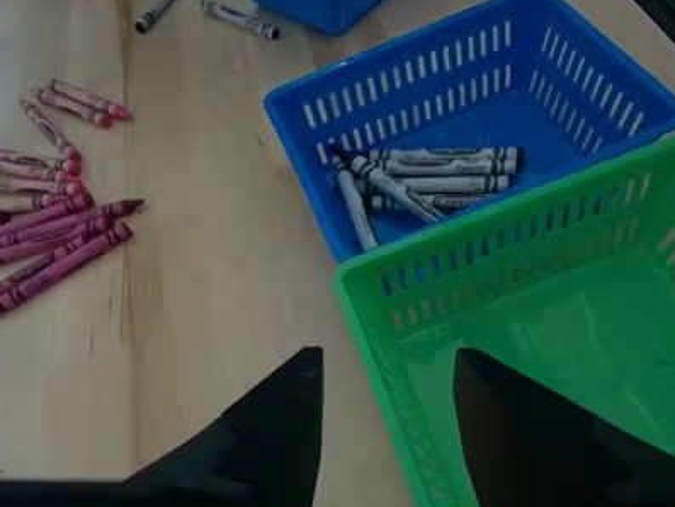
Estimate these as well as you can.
Q1. The silver-grey crayon near (x=148, y=14): which way does the bright green basket near (x=633, y=281) have to move to get there, right or left?
A: left B: right
A1. A

Q2. Keeping the bright green basket near (x=633, y=281) where it is, which way must the blue basket near (x=507, y=77) be moved to reach it, right or left?
A: right B: left
A2. A

Q3. versus the silver-grey crayon near (x=148, y=14), is the bright green basket near (x=633, y=281) farther or closer in camera depth?
A: closer B: farther
A3. A

